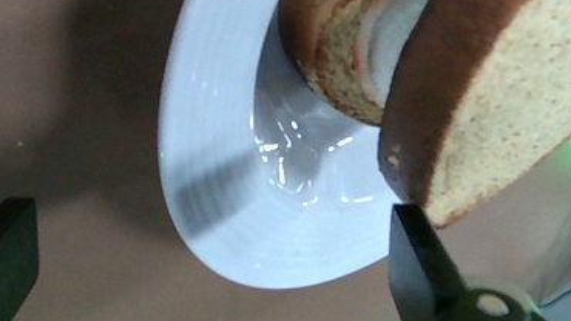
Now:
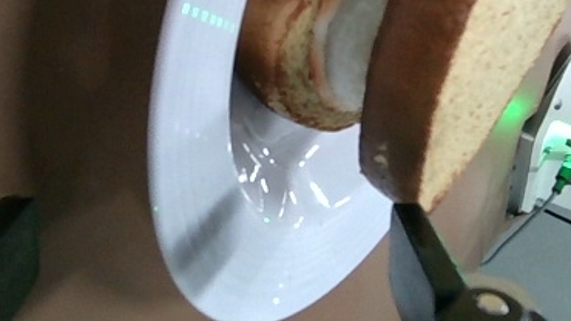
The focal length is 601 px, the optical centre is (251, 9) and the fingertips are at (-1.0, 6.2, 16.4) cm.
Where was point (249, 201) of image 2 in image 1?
[265, 169]
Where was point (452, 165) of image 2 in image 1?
[476, 187]
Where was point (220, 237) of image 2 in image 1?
[227, 195]
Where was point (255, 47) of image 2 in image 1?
[301, 25]
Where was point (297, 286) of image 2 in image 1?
[305, 262]
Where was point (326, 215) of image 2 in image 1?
[348, 205]
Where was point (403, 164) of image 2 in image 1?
[413, 170]
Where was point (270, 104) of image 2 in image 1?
[310, 84]
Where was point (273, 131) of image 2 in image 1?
[310, 111]
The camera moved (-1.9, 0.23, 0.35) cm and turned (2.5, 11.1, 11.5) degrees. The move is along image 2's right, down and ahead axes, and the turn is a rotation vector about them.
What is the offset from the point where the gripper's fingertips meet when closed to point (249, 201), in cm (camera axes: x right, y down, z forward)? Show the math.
In image 1: (265, 169)
Lens distortion: small
With the camera's turn undone = (265, 169) rotated by (-2.5, -11.1, -11.5) degrees = (183, 205)
Parallax in x = 183 - 249 = -66 px
Pixels from centre = 183 - 251 = -68 px
Depth = (focal length * move right - pixels from centre * move ahead) / parallax = (601 * (-1.9) - (-68) * 0.35) / (-66) = (-1141.9 - (-23.8)) / (-66) = -1118.1 / (-66) = 16.9 cm
Right of the camera = (x - centre x) * depth / focal length = (249 - 251) * 16.9 / 601 = -0.1 cm
Down from the camera = (y - centre y) * depth / focal length = (201 - 9) * 16.9 / 601 = 5.4 cm
Offset = (right, down, depth) - fingertips = (-0.1, 5.4, 16.9) - (-1.0, 6.2, 16.4) = (0.9, -0.8, 0.5) cm
Is that point where the fingertips would close? maybe
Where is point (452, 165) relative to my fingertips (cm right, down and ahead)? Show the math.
In image 1: (476, 187)
Lens distortion: small
With the camera's turn undone = (476, 187) rotated by (-2.5, -11.1, -11.5) degrees = (385, 170)
Parallax in x = 385 - 452 = -67 px
Pixels from centre = 385 - 251 = 134 px
Depth = (focal length * move right - pixels from centre * move ahead) / parallax = (601 * (-1.9) - 134 * 0.35) / (-67) = (-1141.9 - 46.9) / (-67) = -1188.8 / (-67) = 17.7 cm
Right of the camera = (x - centre x) * depth / focal length = (452 - 251) * 17.7 / 601 = 5.9 cm
Down from the camera = (y - centre y) * depth / focal length = (165 - 9) * 17.7 / 601 = 4.6 cm
Offset = (right, down, depth) - fingertips = (5.9, 4.6, 17.7) - (-1.0, 6.2, 16.4) = (6.9, -1.6, 1.3) cm
Is that point where the fingertips would close? no
